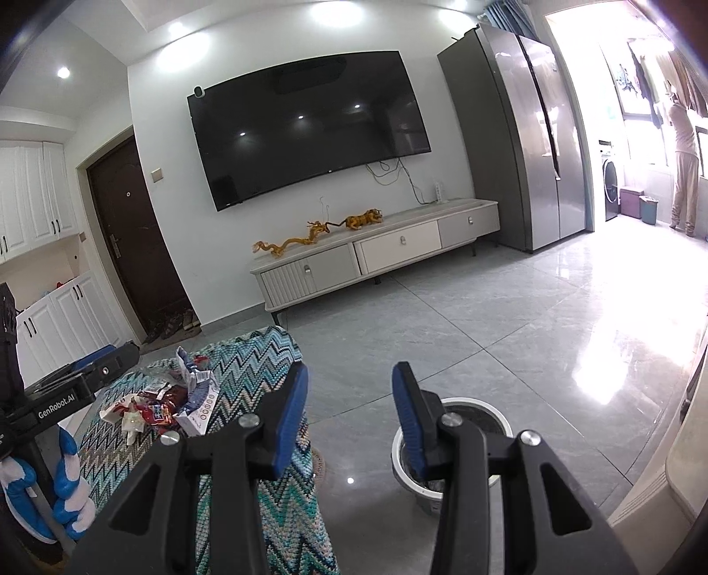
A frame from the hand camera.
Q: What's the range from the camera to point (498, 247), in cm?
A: 188.7 cm.
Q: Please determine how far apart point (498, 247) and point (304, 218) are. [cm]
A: 147.7 cm.
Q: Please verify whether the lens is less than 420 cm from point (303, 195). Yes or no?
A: Yes.
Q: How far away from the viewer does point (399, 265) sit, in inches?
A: 69.5 in.
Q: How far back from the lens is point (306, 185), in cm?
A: 168.0 cm.
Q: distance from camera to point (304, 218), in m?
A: 1.753 m.
